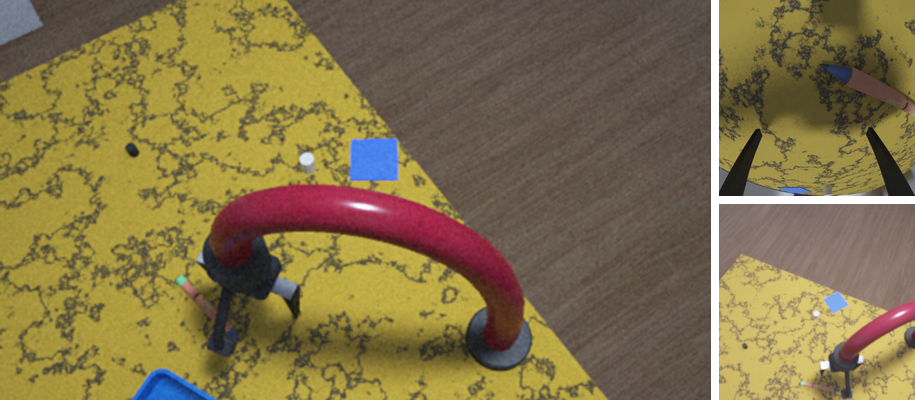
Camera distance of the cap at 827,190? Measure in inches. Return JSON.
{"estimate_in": 8.2}
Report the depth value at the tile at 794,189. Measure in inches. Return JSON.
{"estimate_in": 9.5}
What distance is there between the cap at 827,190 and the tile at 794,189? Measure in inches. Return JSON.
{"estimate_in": 4.1}
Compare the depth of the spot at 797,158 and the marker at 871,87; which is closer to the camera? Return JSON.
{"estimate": "marker at 871,87"}
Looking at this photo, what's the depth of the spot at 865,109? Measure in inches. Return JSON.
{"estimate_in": 4.0}
